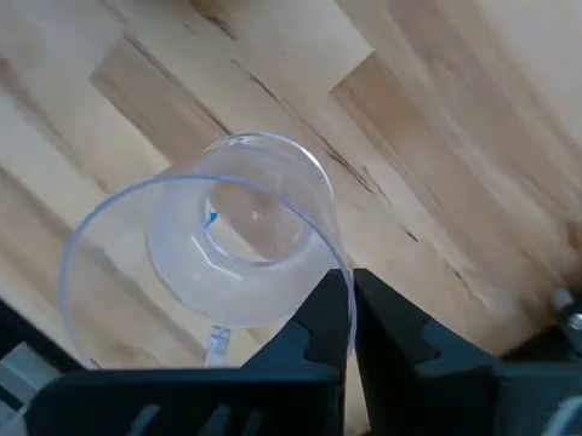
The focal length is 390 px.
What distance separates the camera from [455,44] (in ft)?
0.64

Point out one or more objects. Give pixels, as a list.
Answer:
- small clear glass cup (205, 259)

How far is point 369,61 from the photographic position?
0.21m

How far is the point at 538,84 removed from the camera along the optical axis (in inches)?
7.68

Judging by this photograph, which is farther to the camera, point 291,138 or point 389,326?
point 291,138

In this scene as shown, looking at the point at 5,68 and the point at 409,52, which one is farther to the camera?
the point at 5,68

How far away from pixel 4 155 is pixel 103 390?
288 millimetres

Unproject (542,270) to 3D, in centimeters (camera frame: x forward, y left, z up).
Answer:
(22.9, -15.4, -3.2)

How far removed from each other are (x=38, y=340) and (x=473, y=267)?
325 mm

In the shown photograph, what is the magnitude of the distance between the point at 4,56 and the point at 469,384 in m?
0.29

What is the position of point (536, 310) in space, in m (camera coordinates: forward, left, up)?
(0.239, -0.157, -0.059)

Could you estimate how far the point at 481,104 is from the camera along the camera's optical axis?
20.3 centimetres

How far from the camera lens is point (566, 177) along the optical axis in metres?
0.21

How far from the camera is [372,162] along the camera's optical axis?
0.736 ft

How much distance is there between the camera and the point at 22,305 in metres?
0.31

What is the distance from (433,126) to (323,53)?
72 mm

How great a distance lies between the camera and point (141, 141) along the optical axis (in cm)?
24.3

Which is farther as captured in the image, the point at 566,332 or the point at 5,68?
the point at 5,68
